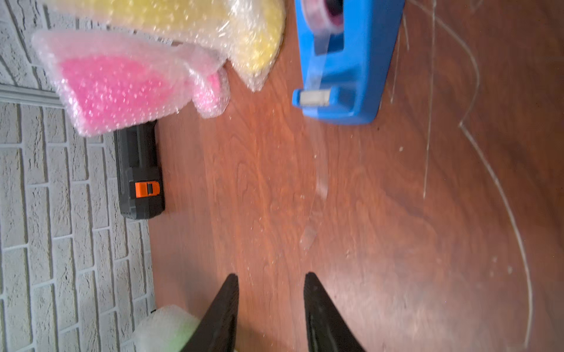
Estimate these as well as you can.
Q1. Could you estimate how far the spot at pixel column 303, row 139 is from the camera? Measure in centimetres. Roughly is fine. Spell it out.
A1. nineteen centimetres

Q2. Find the distance between the spot at pixel column 366, row 211 and the camera. Measure in centimetres. Roughly is fine. Spell it out.
A2. fifteen centimetres

Q3. Work out how far the spot at pixel column 61, row 48 is from the camera's viewpoint. Measure in centimetres. Roughly is fine. Spell it out.
A3. seventeen centimetres

Q4. Find out if the spot at pixel column 411, row 336 is farther than 5.9 centimetres from the camera
Yes or no?
A4. yes

Q5. Along the viewing direction, how far away is the spot at pixel column 40, row 157? Measure in centimetres. Roughly is fine. Spell it out.
A5. sixty centimetres

